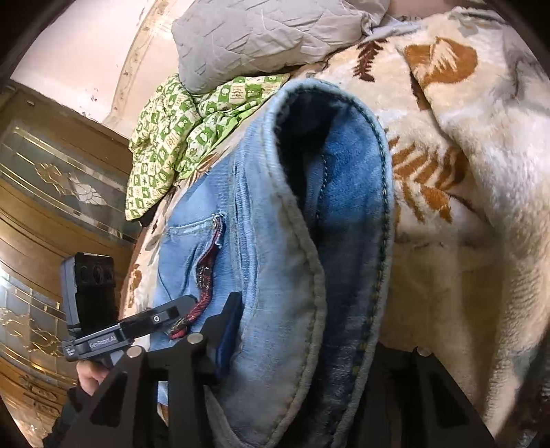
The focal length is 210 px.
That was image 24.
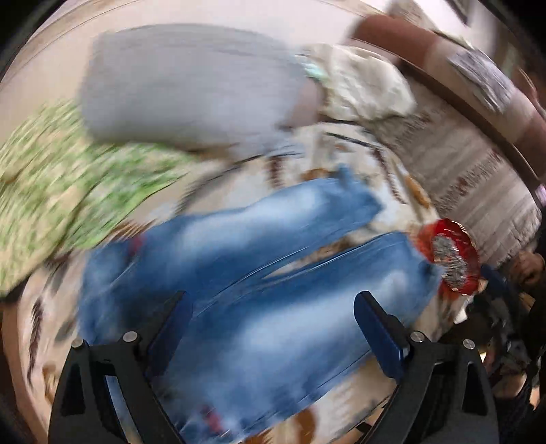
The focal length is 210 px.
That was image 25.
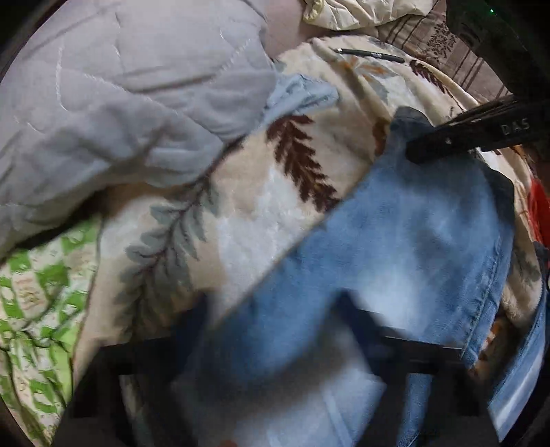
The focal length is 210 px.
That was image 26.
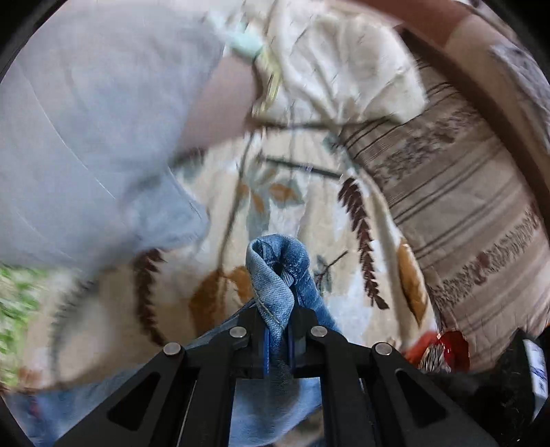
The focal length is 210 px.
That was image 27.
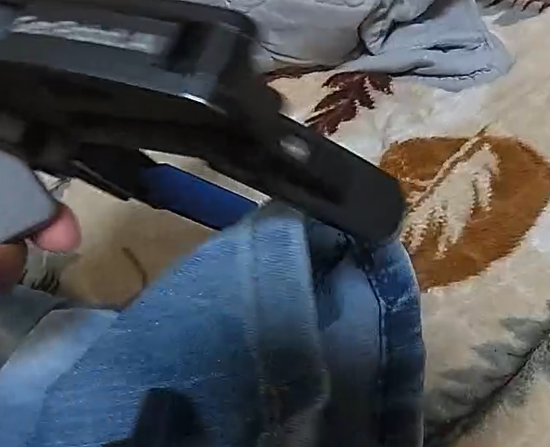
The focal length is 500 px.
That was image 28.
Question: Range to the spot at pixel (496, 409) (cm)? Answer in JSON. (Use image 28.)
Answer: {"estimate_cm": 16.2}

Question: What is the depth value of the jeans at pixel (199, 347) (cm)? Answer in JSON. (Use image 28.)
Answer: {"estimate_cm": 11.7}

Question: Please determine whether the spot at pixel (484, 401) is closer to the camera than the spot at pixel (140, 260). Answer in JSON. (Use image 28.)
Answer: {"estimate": true}

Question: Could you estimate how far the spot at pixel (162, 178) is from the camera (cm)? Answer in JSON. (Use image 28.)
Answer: {"estimate_cm": 20.2}

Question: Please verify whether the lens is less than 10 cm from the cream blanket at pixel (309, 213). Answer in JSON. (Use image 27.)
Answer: {"estimate": false}

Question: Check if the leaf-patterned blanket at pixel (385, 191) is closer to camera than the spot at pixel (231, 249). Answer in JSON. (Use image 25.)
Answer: {"estimate": false}

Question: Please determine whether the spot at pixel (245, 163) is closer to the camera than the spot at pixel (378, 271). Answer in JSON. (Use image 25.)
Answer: {"estimate": false}

